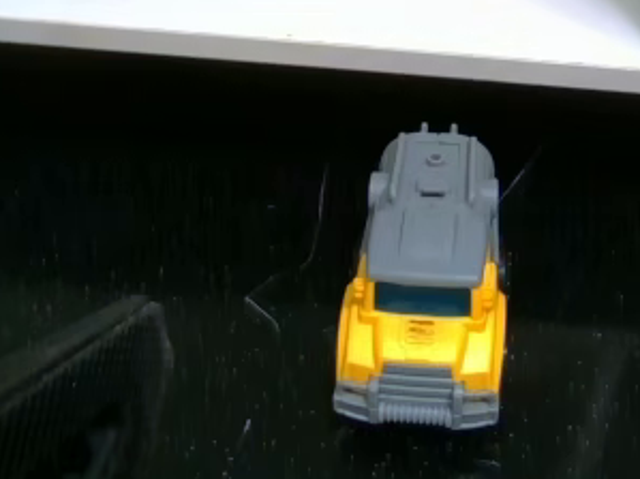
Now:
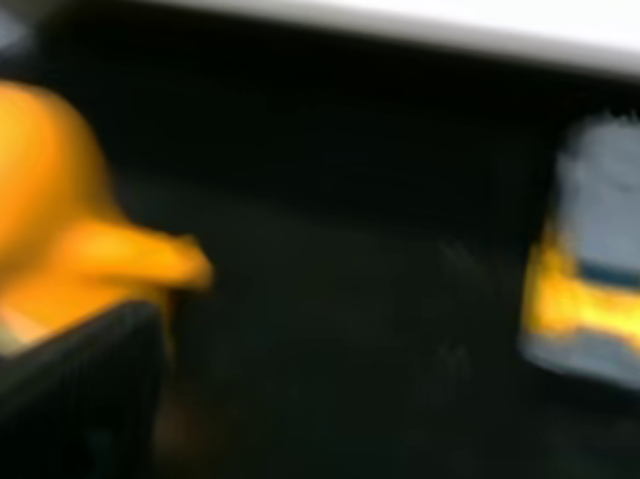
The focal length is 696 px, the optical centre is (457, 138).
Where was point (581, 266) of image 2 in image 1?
[383, 287]
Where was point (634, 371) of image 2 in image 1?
[459, 408]
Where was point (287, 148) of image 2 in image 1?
[46, 209]
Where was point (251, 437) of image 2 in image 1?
out of view
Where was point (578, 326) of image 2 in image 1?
[389, 363]
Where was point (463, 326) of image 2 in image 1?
[261, 389]
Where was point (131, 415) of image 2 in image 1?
on the gripper
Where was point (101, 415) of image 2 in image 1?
on the gripper
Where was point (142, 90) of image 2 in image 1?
out of view
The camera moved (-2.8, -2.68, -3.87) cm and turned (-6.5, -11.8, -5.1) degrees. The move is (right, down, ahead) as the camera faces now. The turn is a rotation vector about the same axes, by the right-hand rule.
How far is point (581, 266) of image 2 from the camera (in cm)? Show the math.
Same point in image 1: (383, 287)
Lens distortion: small
With the camera's turn undone = (383, 287) rotated by (6.5, 11.8, 5.1) degrees = (518, 205)
Shift in x = 518 − 581 = -63 px
Pixels from centre = 518 − 457 = 61 px
Depth = (focal length × move right − pixels from centre × move ahead) ÷ shift = (696 × (-2.8) − 61 × (-3.87)) ÷ (-63) = (-1948.8 − (-236.07)) ÷ (-63) = -1712.73 ÷ (-63) = 27.2 cm
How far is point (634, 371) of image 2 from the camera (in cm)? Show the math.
Same point in image 1: (459, 408)
Lens distortion: small
With the camera's turn undone = (459, 408) rotated by (6.5, 11.8, 5.1) degrees = (581, 330)
Shift in x = 581 − 634 = -53 px
Pixels from centre = 581 − 457 = 124 px
Depth = (focal length × move right − pixels from centre × move ahead) ÷ shift = (696 × (-2.8) − 124 × (-3.87)) ÷ (-53) = (-1948.8 − (-479.88)) ÷ (-53) = -1468.92 ÷ (-53) = 27.7 cm
